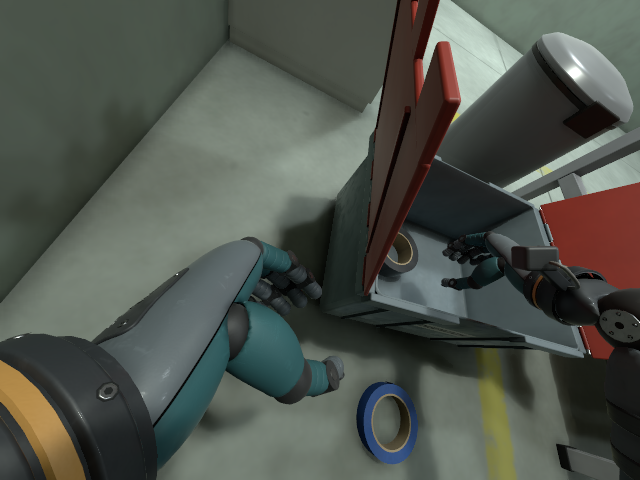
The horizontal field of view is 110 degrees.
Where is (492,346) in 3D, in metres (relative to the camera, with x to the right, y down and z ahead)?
(0.347, 0.214, 0.455)

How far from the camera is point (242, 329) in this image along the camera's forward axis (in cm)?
8.9

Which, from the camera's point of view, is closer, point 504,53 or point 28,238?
point 28,238

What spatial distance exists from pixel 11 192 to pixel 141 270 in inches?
6.40

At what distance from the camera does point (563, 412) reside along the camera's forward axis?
577 mm

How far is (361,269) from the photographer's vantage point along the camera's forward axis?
0.950 feet

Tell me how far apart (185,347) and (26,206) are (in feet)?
1.312

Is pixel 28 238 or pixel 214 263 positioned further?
pixel 28 238

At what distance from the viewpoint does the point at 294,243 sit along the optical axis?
48.3 cm

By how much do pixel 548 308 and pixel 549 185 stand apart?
2.482ft

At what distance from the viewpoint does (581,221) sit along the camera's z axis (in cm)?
45.3

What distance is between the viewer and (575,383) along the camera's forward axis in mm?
634

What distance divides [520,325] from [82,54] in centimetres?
83.5

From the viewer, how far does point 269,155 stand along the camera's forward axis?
1.794ft

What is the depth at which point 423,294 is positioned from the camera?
55.3cm

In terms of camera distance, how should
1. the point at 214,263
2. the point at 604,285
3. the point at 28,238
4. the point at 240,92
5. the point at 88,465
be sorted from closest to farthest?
the point at 88,465 → the point at 214,263 → the point at 604,285 → the point at 28,238 → the point at 240,92

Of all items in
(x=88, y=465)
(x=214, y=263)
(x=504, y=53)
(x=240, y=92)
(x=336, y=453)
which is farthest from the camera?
(x=504, y=53)

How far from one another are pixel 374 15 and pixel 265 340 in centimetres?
74.2

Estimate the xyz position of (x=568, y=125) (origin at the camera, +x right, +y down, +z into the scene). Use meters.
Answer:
(0.494, -0.228, 0.450)

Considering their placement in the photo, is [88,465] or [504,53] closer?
[88,465]

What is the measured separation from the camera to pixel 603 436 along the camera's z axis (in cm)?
59.6

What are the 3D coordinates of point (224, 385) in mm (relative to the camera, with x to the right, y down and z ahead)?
(-147, 224, 349)

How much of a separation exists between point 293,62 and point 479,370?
951mm
